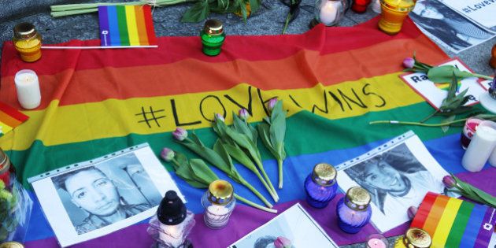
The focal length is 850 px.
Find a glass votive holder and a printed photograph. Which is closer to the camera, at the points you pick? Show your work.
Glass votive holder: at (218, 204), depth ≈ 188.0 cm
Printed photograph: at (394, 179), depth ≈ 215.2 cm
Depths: 188.0 < 215.2
Answer: glass votive holder
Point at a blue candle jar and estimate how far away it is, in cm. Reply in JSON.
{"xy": [320, 186], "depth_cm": 196.7}
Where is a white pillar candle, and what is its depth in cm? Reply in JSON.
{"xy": [27, 89], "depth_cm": 213.6}
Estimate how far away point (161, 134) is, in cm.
217.0
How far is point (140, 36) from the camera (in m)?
2.487
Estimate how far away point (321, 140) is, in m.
2.229
